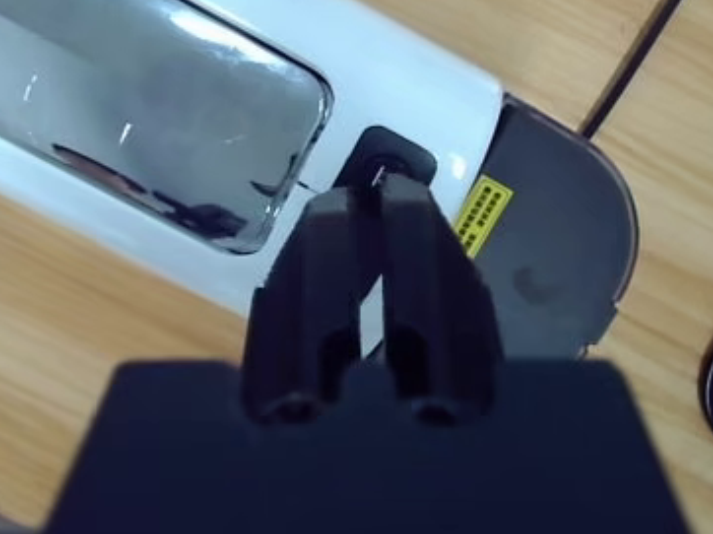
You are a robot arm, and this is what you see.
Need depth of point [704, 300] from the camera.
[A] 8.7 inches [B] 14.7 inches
B
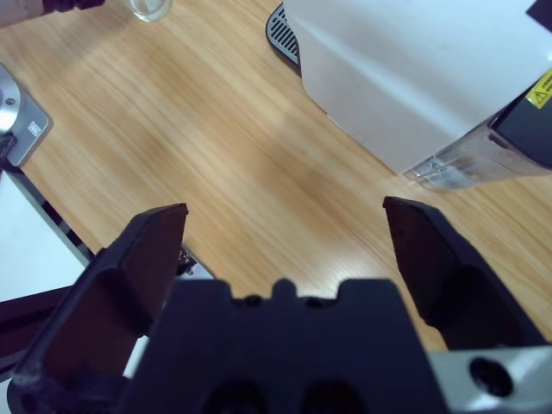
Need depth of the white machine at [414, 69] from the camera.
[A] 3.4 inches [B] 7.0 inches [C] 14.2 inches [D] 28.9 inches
B
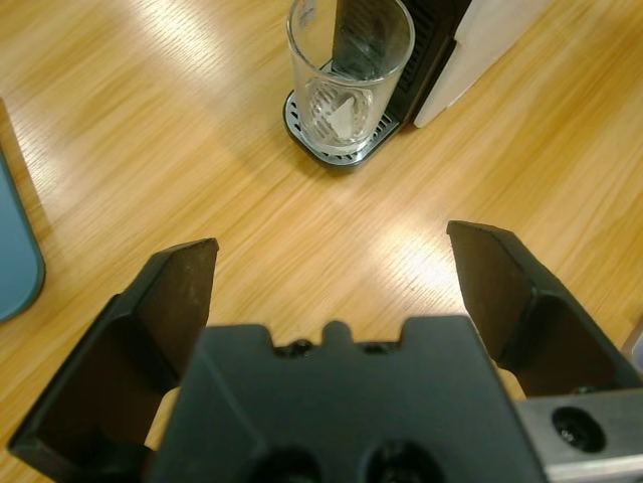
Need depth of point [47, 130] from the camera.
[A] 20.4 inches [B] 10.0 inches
B
